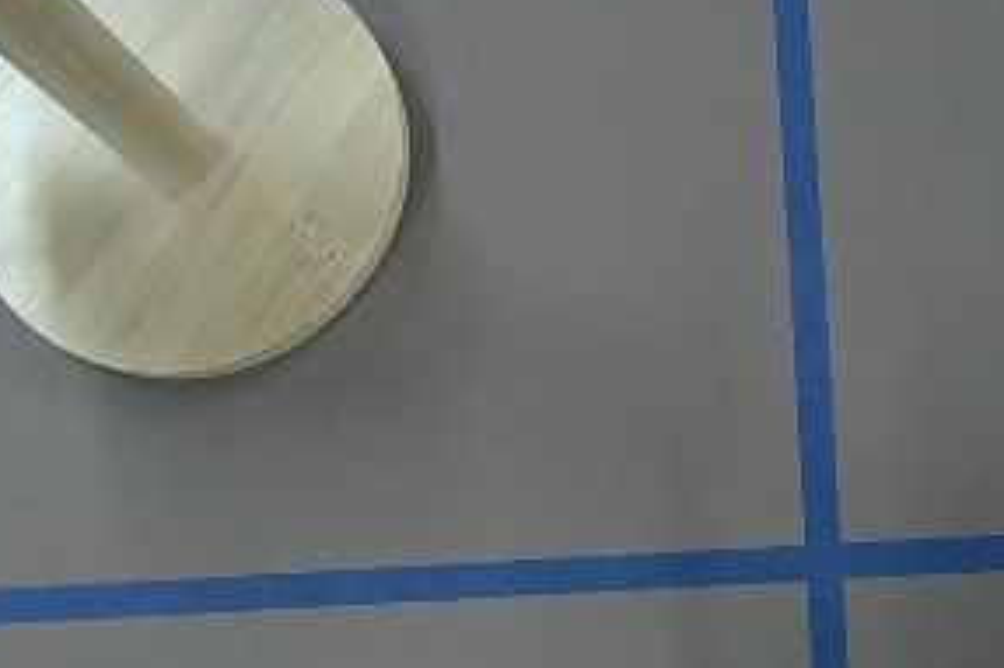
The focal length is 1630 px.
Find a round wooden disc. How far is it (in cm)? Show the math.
Location: (215, 278)
Edges: (34, 326), (342, 5)
Span in the image = √((342 − 34)² + (326 − 5)²) = 445 px
Real span ≈ 12.4 cm
Depth = focal length × real span / span in the image = 1630 × 12.4 / 445 = 45.4 cm
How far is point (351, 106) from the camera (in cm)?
45.8
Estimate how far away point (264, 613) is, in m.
0.451
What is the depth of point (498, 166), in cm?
46.7
